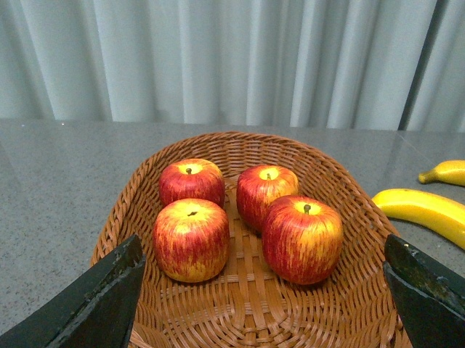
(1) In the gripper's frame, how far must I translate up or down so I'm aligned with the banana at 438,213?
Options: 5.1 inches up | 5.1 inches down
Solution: 5.1 inches down
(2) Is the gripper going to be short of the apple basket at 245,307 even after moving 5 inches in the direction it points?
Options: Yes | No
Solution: No
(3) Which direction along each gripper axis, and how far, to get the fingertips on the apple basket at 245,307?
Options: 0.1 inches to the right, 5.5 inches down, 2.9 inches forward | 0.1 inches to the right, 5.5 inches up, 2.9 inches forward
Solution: 0.1 inches to the right, 5.5 inches down, 2.9 inches forward
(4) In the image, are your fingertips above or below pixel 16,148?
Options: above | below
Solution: below
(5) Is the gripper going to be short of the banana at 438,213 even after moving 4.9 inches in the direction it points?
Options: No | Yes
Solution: Yes
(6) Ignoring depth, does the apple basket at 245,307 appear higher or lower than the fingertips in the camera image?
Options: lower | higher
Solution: lower
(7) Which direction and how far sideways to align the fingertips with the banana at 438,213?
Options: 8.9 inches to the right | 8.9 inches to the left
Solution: 8.9 inches to the right
